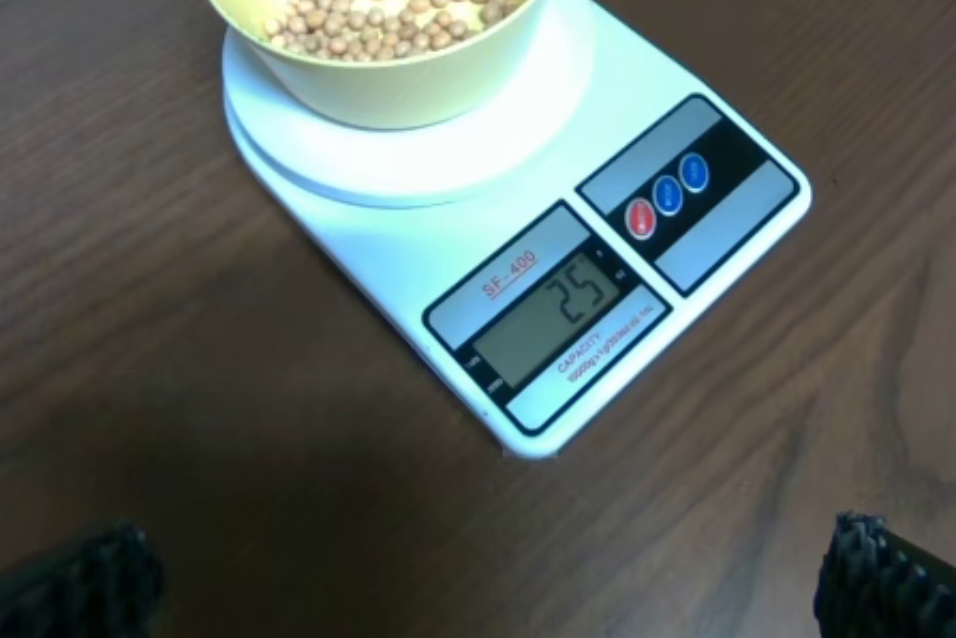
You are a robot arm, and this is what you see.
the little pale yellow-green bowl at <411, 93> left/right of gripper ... Left
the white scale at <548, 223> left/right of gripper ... Right
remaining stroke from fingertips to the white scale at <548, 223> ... 16.4 centimeters
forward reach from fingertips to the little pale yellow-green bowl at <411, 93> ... 15.7 centimeters
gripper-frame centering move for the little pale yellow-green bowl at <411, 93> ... 2.6 centimeters to the left / 4.0 centimeters up
